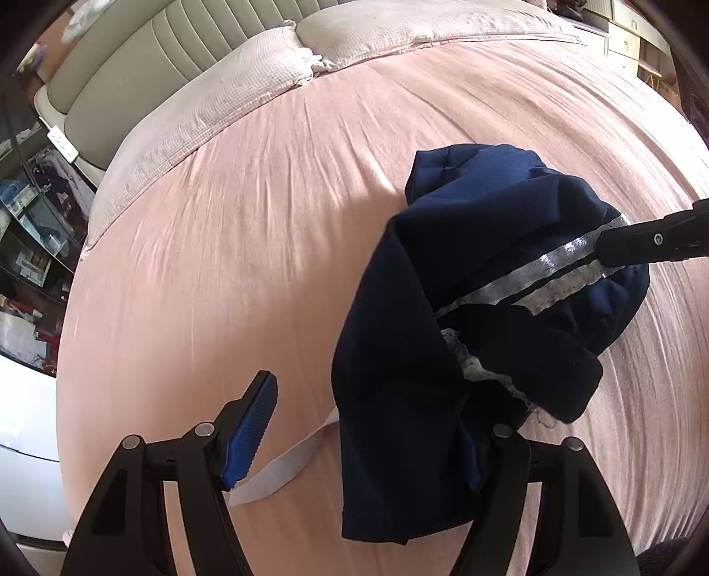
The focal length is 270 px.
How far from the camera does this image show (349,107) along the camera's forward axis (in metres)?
0.255

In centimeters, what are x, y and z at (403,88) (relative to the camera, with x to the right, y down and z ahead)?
(6.3, -26.2, 25.1)

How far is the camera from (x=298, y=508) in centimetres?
12.5

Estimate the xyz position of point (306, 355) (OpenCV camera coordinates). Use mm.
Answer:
(-26, 30, 160)

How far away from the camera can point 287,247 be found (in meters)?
0.196

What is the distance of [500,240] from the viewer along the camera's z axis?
84 millimetres

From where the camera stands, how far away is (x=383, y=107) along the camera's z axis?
0.783ft

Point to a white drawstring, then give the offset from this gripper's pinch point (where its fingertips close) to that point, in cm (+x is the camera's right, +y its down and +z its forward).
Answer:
(284,465), offset (-3.9, 6.0, 0.6)

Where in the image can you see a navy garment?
(483, 284)

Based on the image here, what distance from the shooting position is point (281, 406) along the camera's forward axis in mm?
153

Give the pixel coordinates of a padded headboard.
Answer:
[146,49]

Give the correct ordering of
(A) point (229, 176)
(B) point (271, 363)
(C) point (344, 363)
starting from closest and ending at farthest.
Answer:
(C) point (344, 363) < (B) point (271, 363) < (A) point (229, 176)

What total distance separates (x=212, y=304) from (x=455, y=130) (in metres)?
0.259

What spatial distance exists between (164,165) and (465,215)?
0.540m

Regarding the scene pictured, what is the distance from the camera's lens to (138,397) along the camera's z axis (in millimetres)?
198

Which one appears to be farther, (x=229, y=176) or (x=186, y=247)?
(x=229, y=176)

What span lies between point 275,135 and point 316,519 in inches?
14.62

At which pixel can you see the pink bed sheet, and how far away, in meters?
(248, 248), 0.211 meters

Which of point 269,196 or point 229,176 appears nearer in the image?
point 269,196

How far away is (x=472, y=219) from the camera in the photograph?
85 millimetres

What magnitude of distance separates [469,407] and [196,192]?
0.372m
